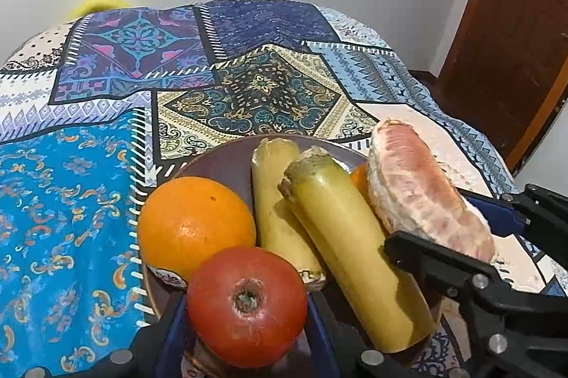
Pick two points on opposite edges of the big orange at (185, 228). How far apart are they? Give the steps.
True size ≈ 6.0 cm
Edges: (140, 256), (238, 196)
Apparent size = √((238 − 140)² + (256 − 196)²) = 115 px
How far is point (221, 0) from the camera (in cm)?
45.1
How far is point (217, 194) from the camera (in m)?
0.154
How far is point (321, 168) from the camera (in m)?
0.143
